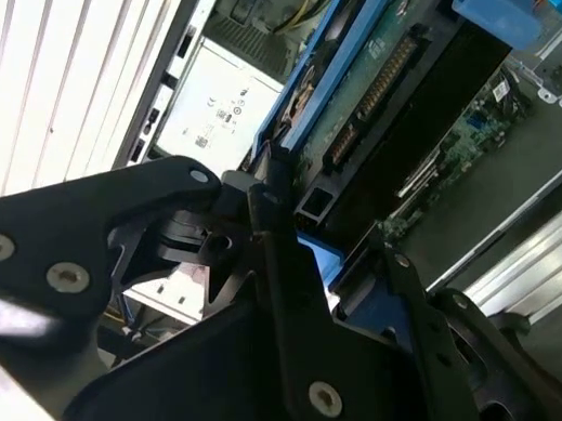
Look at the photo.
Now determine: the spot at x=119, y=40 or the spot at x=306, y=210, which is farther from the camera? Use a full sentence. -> As for the spot at x=119, y=40 and the spot at x=306, y=210, the farther away is the spot at x=119, y=40.
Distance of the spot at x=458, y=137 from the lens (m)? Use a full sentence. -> The spot at x=458, y=137 appears at a camera distance of 0.504 m.
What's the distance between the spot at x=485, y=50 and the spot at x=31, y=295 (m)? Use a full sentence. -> From the spot at x=485, y=50 to the spot at x=31, y=295 it is 0.108 m.
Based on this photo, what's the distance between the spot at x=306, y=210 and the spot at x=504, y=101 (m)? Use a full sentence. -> As the crow flies, the spot at x=306, y=210 to the spot at x=504, y=101 is 0.372 m.
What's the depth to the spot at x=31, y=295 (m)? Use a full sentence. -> From the viewpoint of this photo, the spot at x=31, y=295 is 0.063 m away.
